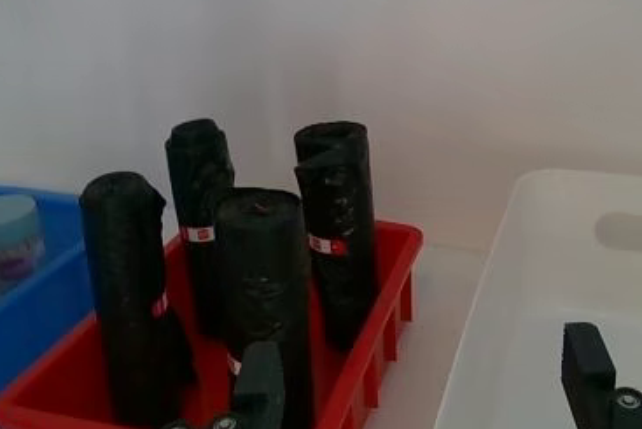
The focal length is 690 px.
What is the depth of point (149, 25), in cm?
62.3
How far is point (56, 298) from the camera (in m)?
0.472
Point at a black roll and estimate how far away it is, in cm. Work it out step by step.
Location: (147, 352)
Opposite edges: (95, 307), (165, 295)
Size in pixels = √((165 - 95)² + (307 - 295)²) = 71 px
True size ≈ 3.7 cm
Depth = focal length × true size / size in pixels = 690 × 3.7 / 71 = 36.0 cm
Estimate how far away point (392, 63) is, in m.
0.572
